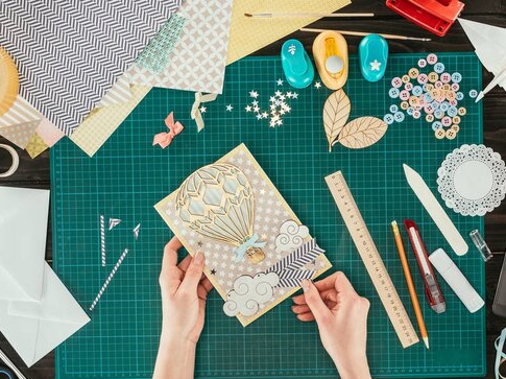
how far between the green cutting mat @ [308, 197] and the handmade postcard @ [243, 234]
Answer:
~10.3 cm
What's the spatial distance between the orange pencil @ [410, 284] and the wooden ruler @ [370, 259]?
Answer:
~6.4 cm
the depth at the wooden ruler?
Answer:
~90.8 cm
